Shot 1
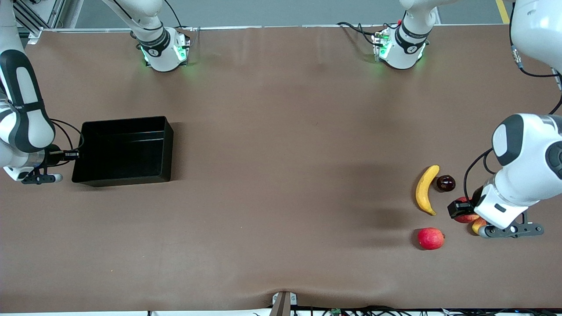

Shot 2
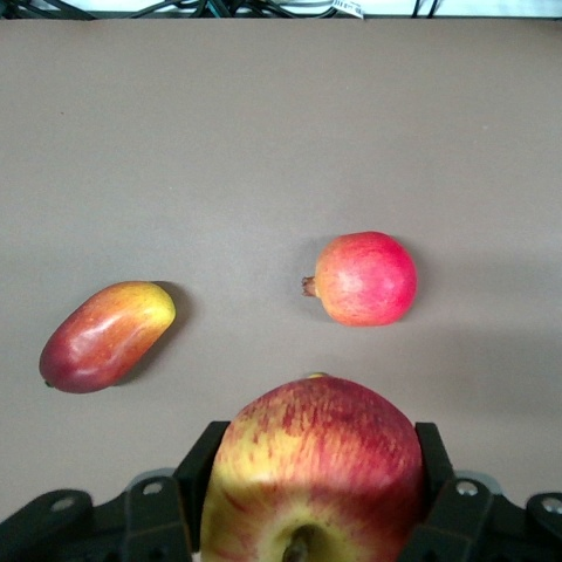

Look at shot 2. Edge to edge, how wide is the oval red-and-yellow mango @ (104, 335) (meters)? 0.062 meters or so.
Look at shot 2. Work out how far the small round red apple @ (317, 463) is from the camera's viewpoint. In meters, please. Maybe 0.119 meters.
